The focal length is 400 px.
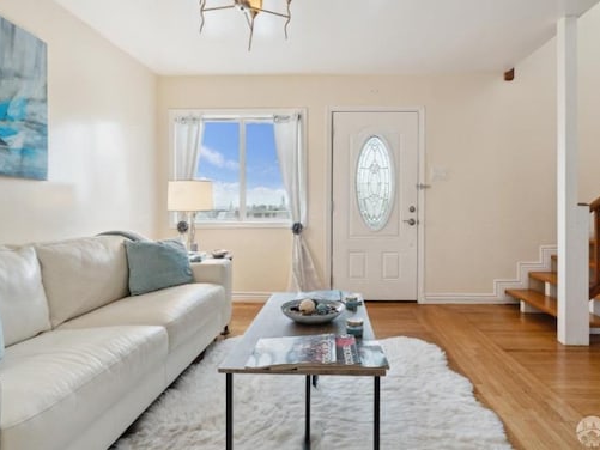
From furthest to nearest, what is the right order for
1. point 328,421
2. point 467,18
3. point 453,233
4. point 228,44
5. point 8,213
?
1. point 453,233
2. point 228,44
3. point 467,18
4. point 8,213
5. point 328,421

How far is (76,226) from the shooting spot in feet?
10.2

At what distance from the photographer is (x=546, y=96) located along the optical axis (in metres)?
4.10

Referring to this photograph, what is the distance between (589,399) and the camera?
2048mm

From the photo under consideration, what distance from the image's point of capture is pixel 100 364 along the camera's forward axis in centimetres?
153

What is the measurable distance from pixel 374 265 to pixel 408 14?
2.44 metres

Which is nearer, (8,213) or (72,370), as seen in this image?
(72,370)

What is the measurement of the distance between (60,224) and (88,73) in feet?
3.99

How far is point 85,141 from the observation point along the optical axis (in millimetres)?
3190

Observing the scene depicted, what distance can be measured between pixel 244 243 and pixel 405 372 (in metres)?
2.50

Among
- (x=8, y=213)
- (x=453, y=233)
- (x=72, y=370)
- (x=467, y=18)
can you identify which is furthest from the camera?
(x=453, y=233)

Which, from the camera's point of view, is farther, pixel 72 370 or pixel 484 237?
pixel 484 237

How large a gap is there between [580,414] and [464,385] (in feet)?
1.81

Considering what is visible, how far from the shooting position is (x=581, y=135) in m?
4.07

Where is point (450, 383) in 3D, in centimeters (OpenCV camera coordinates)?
(86, 91, 223)

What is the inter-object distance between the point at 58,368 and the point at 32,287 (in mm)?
764

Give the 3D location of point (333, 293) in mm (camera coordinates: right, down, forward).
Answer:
(210, 425, 2441)

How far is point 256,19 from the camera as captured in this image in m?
3.05

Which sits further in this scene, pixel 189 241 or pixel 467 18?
pixel 189 241

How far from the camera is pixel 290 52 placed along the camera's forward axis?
3.69 m

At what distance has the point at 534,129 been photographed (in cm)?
411

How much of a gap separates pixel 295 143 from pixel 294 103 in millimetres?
443

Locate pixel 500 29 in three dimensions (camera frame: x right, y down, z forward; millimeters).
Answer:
(1631, -1595, 3151)
